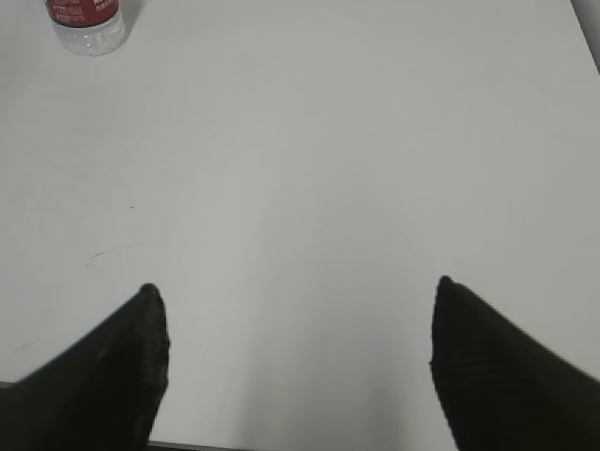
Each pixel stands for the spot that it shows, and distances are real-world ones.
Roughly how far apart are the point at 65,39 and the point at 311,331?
1.167 ft

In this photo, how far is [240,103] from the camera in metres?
0.465

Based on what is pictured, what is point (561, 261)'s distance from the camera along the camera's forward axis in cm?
39.0

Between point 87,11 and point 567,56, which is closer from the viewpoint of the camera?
point 87,11

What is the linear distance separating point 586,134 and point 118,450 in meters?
0.496

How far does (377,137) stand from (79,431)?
40.5cm

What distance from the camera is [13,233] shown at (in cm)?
37.5

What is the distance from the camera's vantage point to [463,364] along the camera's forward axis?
0.336 feet

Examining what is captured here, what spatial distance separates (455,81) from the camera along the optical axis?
502 millimetres

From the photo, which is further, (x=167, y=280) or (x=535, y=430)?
(x=167, y=280)

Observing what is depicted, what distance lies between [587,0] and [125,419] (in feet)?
2.278

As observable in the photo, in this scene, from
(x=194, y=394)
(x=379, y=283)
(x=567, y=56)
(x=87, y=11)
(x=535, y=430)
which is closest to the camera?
(x=535, y=430)

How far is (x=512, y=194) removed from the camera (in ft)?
1.391

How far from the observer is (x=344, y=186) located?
1.372 feet

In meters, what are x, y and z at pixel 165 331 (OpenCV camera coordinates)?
(-0.032, 0.025, 0.121)

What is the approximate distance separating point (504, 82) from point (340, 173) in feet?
0.699

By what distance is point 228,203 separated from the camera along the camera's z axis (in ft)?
1.318

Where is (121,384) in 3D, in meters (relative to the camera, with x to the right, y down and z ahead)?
(-0.032, 0.029, 0.093)

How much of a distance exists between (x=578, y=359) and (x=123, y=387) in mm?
341

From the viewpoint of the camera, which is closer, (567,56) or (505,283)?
(505,283)

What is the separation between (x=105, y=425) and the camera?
87 millimetres

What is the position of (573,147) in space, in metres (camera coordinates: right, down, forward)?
(0.249, -0.071, 0.460)

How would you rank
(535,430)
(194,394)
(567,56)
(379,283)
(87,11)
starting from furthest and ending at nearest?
(567,56)
(87,11)
(379,283)
(194,394)
(535,430)
